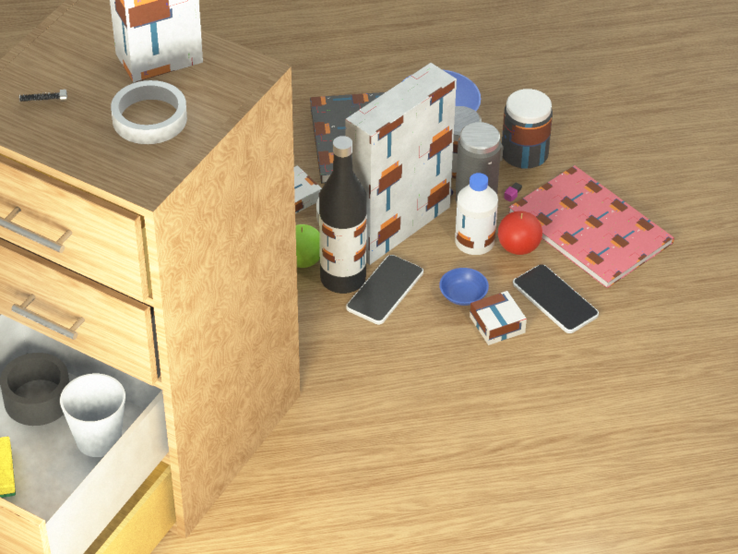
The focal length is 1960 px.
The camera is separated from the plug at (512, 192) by 3.4 m.
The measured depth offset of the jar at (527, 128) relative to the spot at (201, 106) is 0.8 m.
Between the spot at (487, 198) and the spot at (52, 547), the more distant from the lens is the spot at (487, 198).
